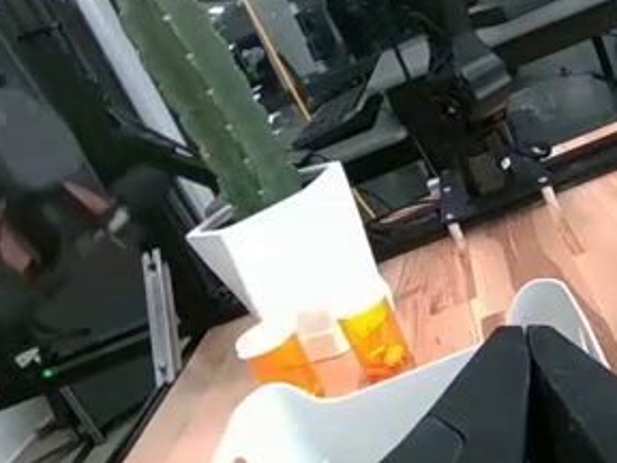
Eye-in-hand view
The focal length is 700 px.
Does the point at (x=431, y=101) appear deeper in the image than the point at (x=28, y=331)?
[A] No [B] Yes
A
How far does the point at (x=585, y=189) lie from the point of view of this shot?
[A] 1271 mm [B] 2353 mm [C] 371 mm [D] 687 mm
D
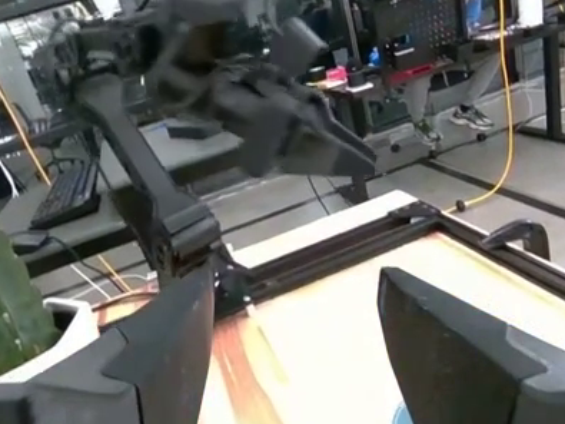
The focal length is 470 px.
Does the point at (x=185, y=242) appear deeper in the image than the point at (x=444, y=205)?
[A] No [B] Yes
A
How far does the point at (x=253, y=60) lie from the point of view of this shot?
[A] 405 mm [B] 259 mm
A
